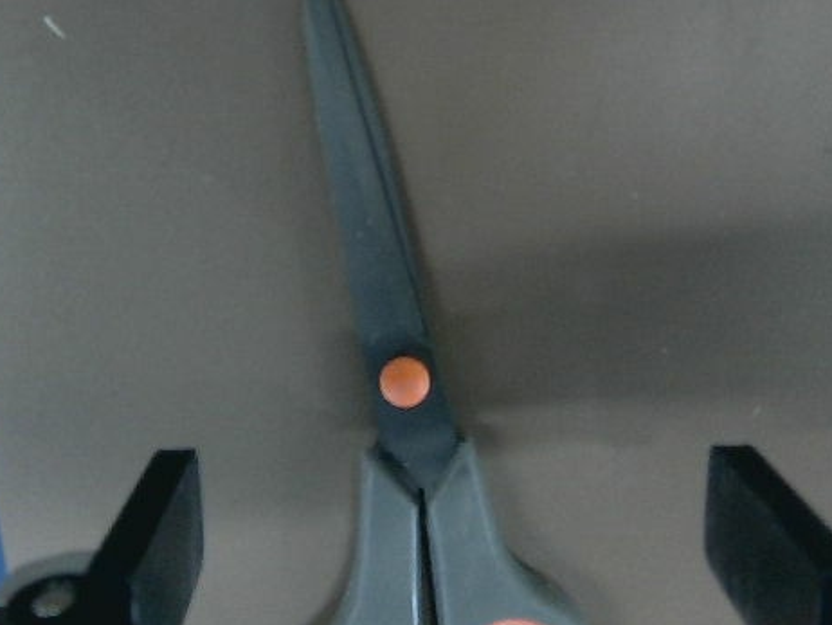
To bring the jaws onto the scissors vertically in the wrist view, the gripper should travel 2.1 centimetres down.
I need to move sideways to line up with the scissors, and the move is 0.1 centimetres to the left.
